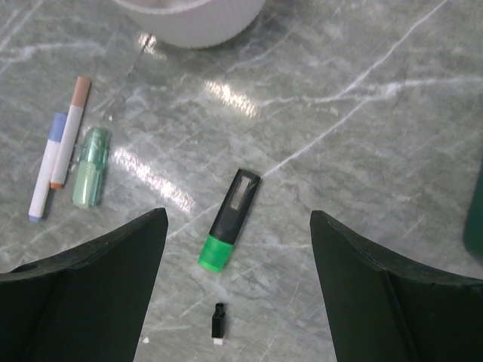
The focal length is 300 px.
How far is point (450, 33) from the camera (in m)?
0.268
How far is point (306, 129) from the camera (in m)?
0.290
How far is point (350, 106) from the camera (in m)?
0.283
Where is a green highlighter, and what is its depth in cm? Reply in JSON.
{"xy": [225, 229], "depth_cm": 28.9}
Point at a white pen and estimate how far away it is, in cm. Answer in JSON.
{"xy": [38, 205], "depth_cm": 31.8}
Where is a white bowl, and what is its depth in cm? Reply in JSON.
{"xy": [193, 23], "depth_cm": 22.2}
